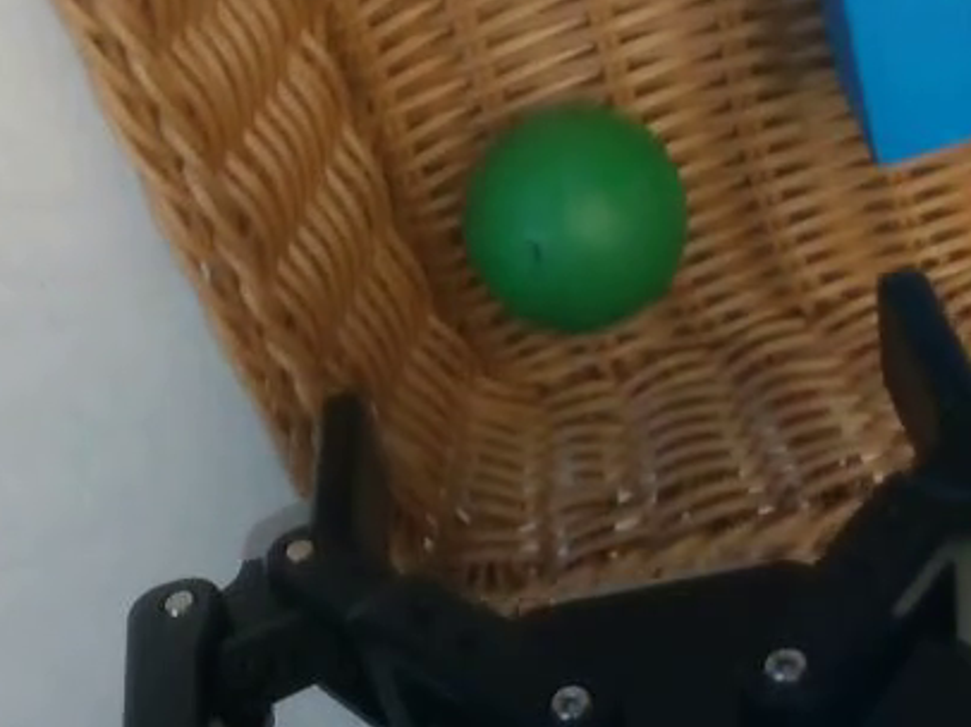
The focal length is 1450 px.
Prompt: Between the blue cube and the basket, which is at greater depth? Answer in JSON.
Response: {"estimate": "basket"}

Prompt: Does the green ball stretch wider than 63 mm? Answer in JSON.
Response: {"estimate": false}

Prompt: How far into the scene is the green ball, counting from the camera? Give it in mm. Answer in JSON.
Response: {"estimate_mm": 256}

